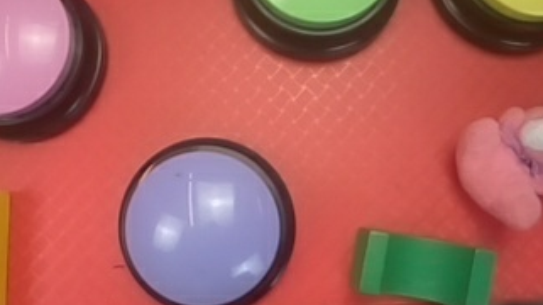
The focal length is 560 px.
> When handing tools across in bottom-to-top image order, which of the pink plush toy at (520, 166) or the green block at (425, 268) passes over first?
the green block
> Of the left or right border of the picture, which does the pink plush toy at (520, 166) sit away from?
left
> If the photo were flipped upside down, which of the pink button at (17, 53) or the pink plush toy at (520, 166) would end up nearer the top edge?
the pink plush toy
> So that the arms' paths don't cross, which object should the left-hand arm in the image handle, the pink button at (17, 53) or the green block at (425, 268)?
the pink button
